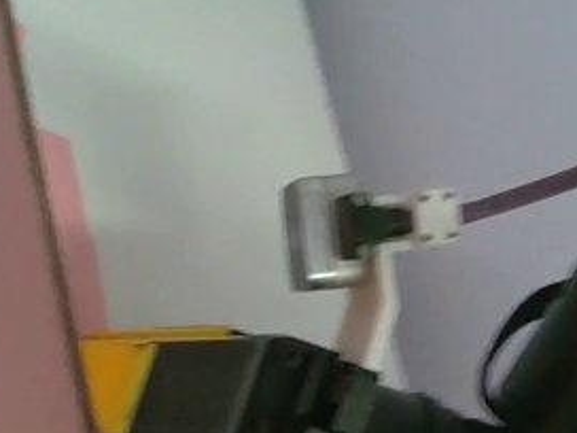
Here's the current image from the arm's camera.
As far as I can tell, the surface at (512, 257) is 748 millimetres from the camera.
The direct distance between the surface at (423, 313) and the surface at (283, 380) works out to 531 millimetres.
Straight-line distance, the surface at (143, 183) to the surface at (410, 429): 202 millimetres.
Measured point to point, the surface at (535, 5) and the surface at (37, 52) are 517 millimetres apart.
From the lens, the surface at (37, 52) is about 375 millimetres away.
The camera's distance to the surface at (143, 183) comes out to 421 millimetres.
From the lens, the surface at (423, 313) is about 775 millimetres away.
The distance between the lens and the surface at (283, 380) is 260 millimetres.
